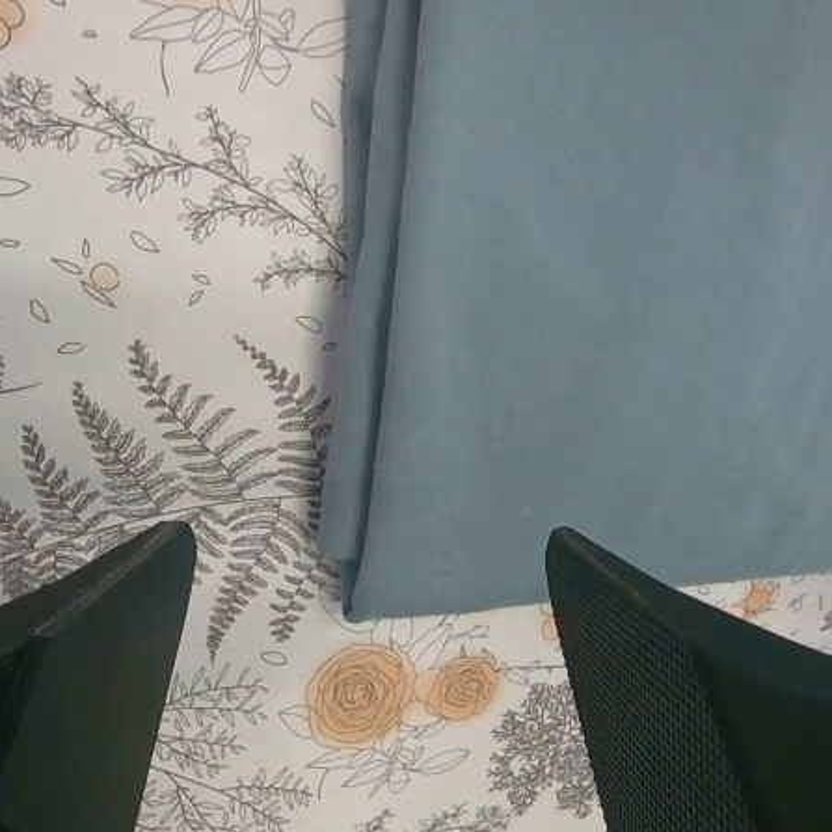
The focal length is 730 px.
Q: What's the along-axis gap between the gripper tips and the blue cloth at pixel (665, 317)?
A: 0.10 m along the approach axis.
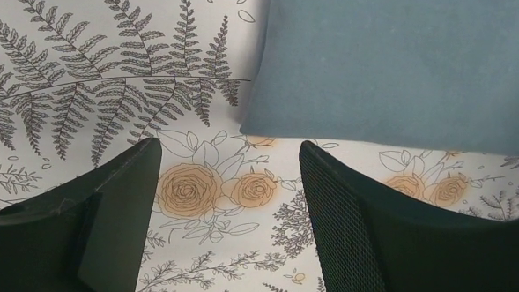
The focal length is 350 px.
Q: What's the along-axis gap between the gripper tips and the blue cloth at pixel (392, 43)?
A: 0.06 m along the approach axis.
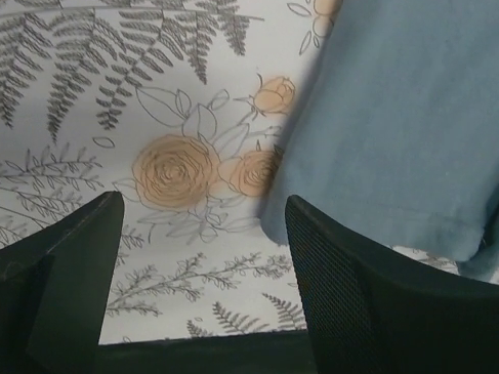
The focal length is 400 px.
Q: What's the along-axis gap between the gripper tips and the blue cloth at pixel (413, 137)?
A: 0.06 m along the approach axis.
